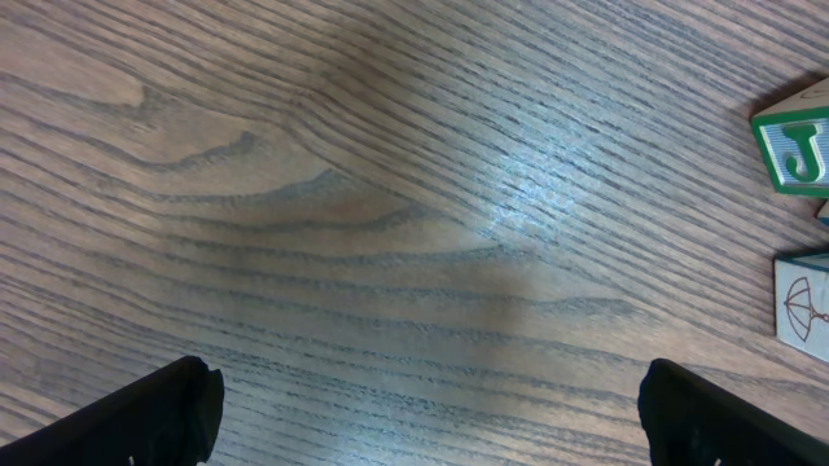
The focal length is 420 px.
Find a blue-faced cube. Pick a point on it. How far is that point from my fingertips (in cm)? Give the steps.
Where the fingertips would meet: pixel (411, 382), depth ≈ 9.5 cm
Blue-faced cube: pixel (790, 124), depth ≈ 12.6 cm
Forward = object depth - fingertip depth = 12.6 - 9.5 = 3.1 cm
Right of the fingertips ≈ 11.4 cm
Down from the fingertips ≈ -6.7 cm
Distance = √(forward² + right² + down²) = √(3.1² + 11.4² + (-6.7)²) = 13.6 cm
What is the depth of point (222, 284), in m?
0.152
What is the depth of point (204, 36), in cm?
13.9
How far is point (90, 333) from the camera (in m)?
0.155
